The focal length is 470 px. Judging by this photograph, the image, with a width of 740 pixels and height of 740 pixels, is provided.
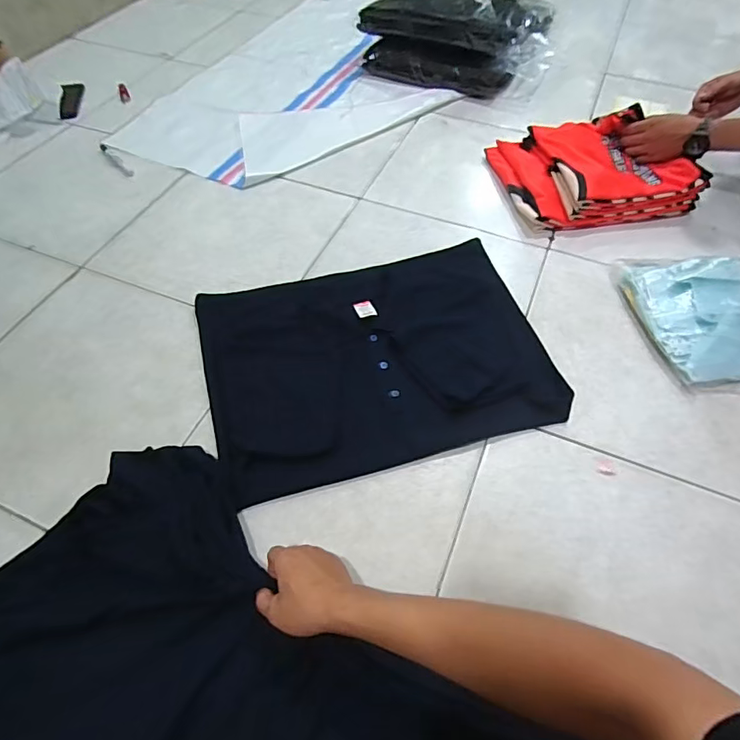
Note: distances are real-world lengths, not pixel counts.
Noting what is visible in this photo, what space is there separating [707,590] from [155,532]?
65.3cm

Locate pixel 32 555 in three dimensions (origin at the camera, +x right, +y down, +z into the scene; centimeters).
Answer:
(-37.8, 20.7, 52.2)

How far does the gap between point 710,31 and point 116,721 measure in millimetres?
2900

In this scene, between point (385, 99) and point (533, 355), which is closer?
point (533, 355)

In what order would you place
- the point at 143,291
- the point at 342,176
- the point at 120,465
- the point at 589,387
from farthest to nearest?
the point at 342,176
the point at 143,291
the point at 589,387
the point at 120,465

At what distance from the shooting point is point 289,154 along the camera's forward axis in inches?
40.53

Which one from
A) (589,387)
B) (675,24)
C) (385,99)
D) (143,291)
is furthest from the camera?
(675,24)

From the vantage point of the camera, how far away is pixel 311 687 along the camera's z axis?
494 mm

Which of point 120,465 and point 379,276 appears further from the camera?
point 379,276

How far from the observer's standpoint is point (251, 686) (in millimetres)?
491

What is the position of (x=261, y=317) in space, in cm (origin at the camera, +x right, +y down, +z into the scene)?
(-18.2, -8.8, 78.5)

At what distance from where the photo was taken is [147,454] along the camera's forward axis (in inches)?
23.74

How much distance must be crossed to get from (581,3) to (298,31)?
3.654 feet

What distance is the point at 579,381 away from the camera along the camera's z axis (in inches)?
28.50

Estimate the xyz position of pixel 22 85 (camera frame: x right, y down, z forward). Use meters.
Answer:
(-0.844, -0.690, 1.133)

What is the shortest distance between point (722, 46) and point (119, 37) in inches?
92.40

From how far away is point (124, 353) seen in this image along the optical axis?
2.480 ft

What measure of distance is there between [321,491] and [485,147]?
2.821 feet

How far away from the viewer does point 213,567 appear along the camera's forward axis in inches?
21.20

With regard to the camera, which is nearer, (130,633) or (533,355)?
(130,633)

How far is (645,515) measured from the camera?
0.61 m

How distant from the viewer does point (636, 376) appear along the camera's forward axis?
72.7cm

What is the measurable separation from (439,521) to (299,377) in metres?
0.30
